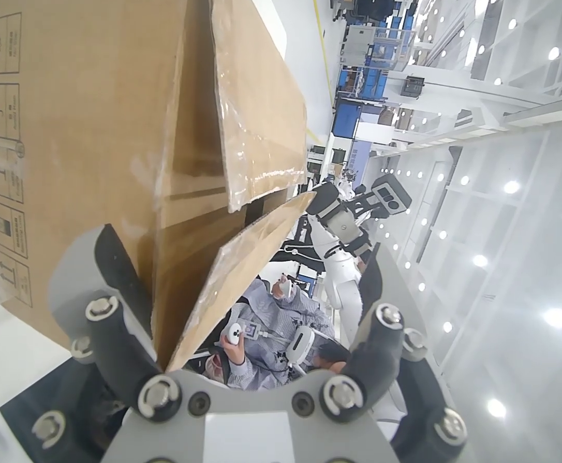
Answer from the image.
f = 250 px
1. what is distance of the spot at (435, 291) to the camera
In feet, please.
22
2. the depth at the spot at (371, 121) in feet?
25
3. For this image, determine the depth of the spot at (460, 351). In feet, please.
18
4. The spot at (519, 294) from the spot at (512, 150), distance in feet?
10
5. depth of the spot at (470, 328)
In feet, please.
18
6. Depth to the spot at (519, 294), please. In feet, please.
15
